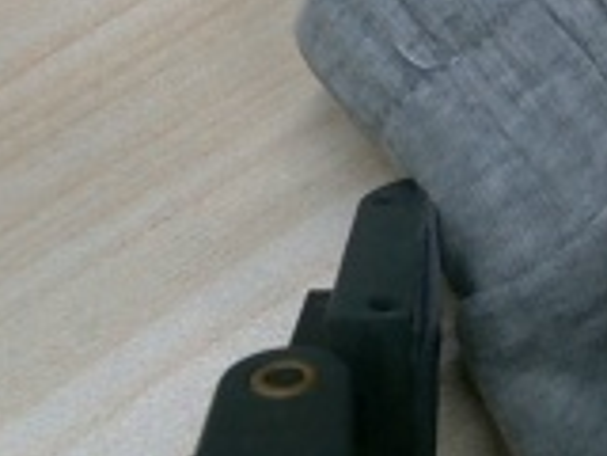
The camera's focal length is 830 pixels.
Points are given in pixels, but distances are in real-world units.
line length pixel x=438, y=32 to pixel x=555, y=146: 2 centimetres
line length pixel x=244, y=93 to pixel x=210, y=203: 2 centimetres
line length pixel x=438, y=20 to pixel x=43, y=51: 7 centimetres
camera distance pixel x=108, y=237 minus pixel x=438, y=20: 3 centimetres
